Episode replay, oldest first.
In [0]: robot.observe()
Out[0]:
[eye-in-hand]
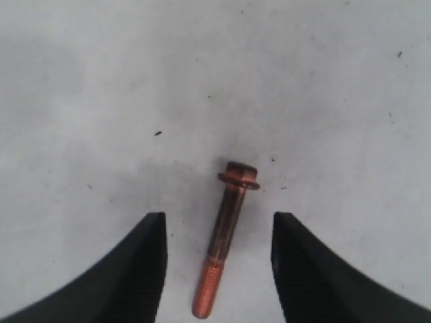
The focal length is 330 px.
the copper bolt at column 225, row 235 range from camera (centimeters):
15.0
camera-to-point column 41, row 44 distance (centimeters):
15.0
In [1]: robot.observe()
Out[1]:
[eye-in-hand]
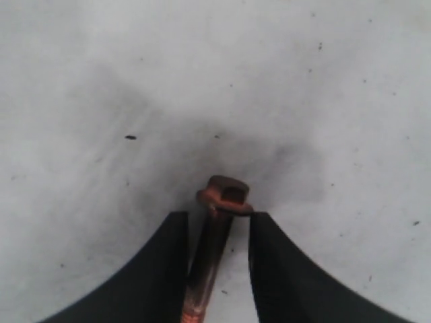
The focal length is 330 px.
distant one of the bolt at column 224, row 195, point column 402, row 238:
point column 402, row 238
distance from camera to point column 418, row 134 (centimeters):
14.2
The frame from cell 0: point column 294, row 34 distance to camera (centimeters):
16.0
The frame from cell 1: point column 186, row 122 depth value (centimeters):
11.5
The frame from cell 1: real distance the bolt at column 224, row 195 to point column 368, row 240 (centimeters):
7.4
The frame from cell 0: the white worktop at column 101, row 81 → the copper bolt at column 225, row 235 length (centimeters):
9.0
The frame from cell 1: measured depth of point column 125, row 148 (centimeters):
11.0
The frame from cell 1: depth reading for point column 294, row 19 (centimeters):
12.2
